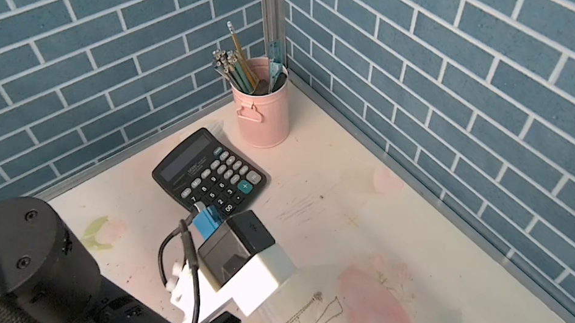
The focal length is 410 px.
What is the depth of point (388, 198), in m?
0.661
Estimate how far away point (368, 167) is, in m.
0.698
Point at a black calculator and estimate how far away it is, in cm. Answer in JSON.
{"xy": [203, 173], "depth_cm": 65.8}
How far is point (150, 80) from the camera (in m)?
0.734
